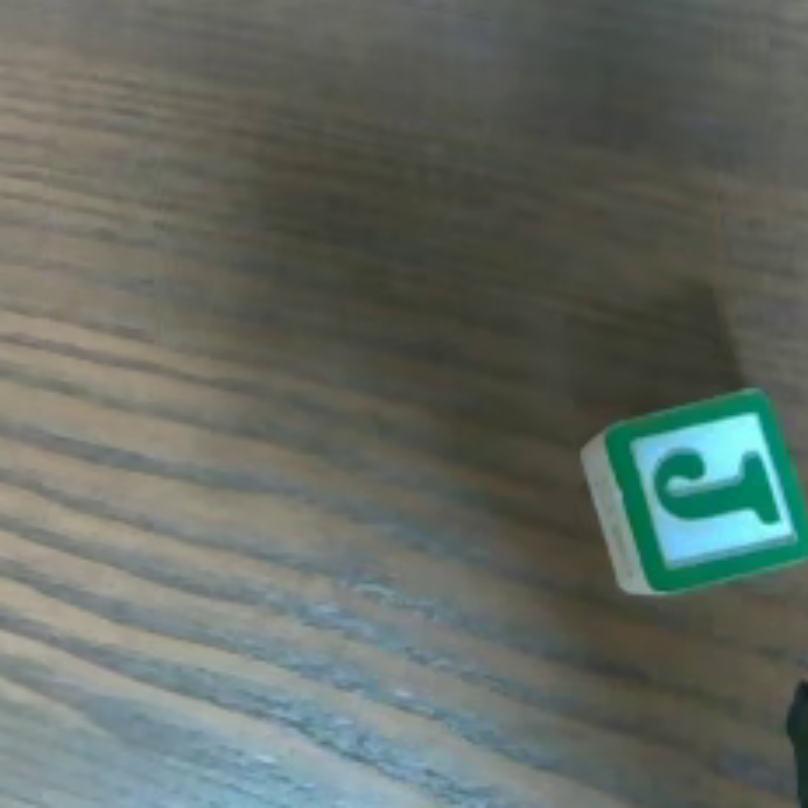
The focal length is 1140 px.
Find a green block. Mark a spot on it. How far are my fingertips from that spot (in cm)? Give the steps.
Where the fingertips would meet: pixel (261, 704), depth ≈ 9.5 cm
Green block: pixel (690, 470), depth ≈ 19.7 cm
Ahead = object depth - fingertip depth = 19.7 - 9.5 = 10.2 cm
Right of the fingertips ≈ 7.3 cm
Down from the fingertips ≈ -0.5 cm
Total distance = sqrt(ahead^2 + right^2 + down^2) = sqrt(10.2^2 + 7.3^2 + (-0.5)^2) = 12.6 cm
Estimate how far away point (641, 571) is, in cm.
19.5
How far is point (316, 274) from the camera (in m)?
0.244
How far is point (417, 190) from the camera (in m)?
0.246
